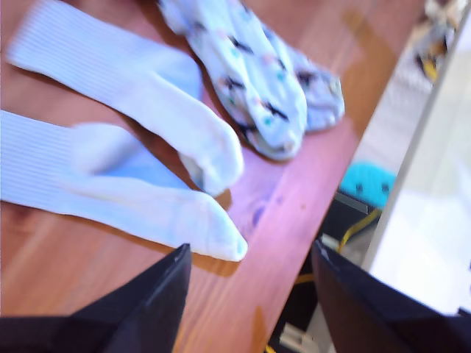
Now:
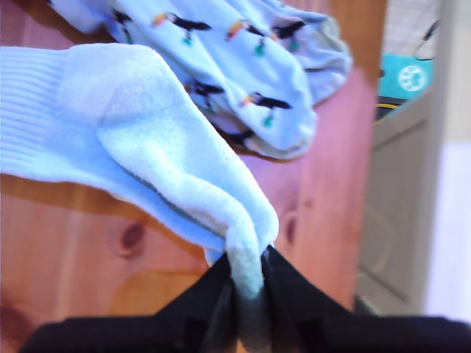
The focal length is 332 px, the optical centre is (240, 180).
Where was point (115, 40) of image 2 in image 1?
[189, 43]
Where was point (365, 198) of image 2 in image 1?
[325, 214]
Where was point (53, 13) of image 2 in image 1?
[157, 18]
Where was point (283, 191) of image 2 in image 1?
[263, 184]
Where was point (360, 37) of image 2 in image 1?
[358, 102]
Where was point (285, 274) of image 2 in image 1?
on the gripper
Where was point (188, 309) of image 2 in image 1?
on the gripper
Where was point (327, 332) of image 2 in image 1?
on the gripper
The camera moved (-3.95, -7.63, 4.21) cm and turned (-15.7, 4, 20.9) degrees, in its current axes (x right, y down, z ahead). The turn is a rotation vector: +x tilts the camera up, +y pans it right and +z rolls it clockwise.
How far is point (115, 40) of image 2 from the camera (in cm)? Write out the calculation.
Match in image 1: (189, 43)
Lens distortion: small
Corrected for the turn = (189, 43) rotated by (15.7, -4, -20.9) degrees = (82, -43)
Shift in y = -43 - 40 = -83 px
Pixels from centre = -43 - 180 = -223 px
Depth = (focal length * move down - pixels from centre * move ahead) / shift = (332 * (-7.63) - (-223) * 4.21) / (-83) = (-2533.16 - (-938.83)) / (-83) = -1594.33 / (-83) = 19.2 cm
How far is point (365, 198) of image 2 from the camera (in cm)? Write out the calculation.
Match in image 1: (325, 214)
Lens distortion: small
Corrected for the turn = (325, 214) rotated by (15.7, -4, -20.9) degrees = (293, 96)
Shift in y = 96 - 198 = -102 px
Pixels from centre = 96 - 180 = -84 px
Depth = (focal length * move down - pixels from centre * move ahead) / shift = (332 * (-7.63) - (-84) * 4.21) / (-102) = (-2533.16 - (-353.64)) / (-102) = -2179.52 / (-102) = 21.4 cm
